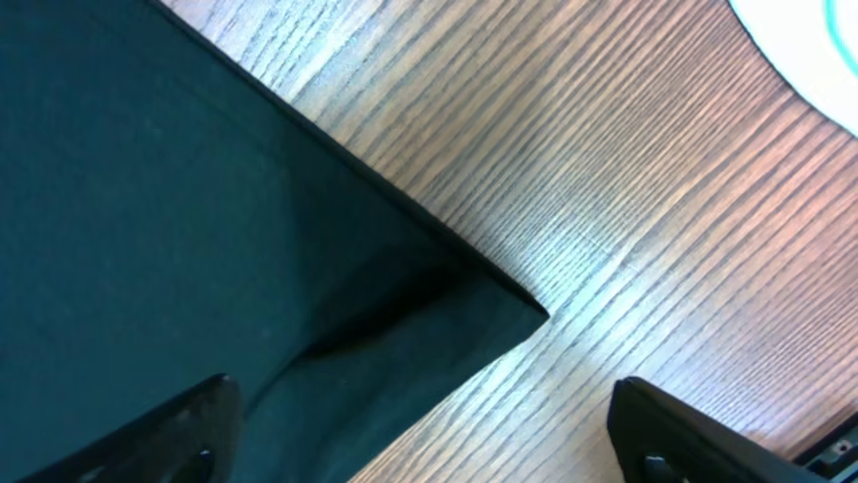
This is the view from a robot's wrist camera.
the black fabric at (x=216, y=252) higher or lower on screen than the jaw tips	higher
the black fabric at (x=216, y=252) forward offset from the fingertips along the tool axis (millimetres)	106
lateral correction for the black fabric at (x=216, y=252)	left
